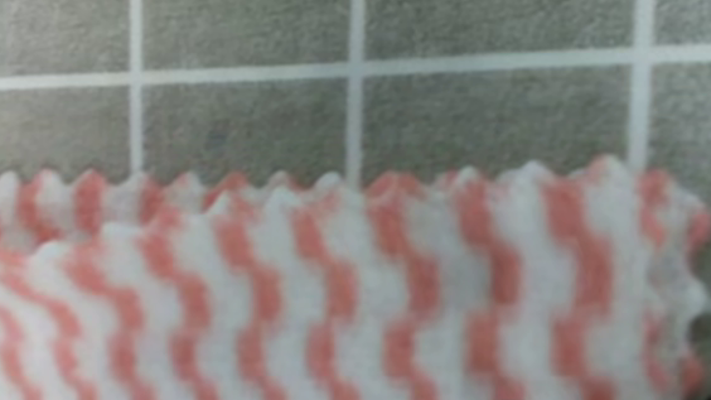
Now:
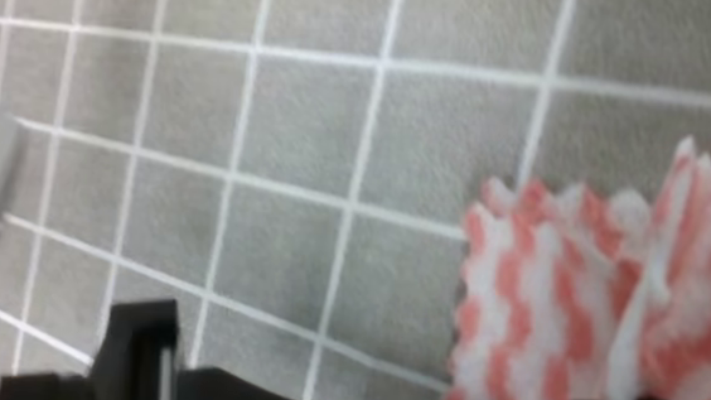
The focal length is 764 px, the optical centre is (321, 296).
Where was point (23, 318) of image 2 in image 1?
out of view
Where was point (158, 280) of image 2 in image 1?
out of view
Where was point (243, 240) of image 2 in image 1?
out of view
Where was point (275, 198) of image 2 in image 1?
out of view
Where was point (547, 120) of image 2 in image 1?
out of view
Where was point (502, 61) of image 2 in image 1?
out of view
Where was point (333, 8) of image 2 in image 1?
out of view
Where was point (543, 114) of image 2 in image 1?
out of view
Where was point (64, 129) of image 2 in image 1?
out of view
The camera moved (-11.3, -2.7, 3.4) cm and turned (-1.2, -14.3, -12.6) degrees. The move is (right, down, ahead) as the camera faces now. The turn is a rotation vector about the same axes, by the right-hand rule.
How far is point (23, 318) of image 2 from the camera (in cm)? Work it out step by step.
In image 1: out of view, so can't triangulate
Depth ~ 30.9 cm
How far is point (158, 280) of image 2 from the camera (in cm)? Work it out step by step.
In image 1: out of view, so can't triangulate
Depth ~ 26.2 cm
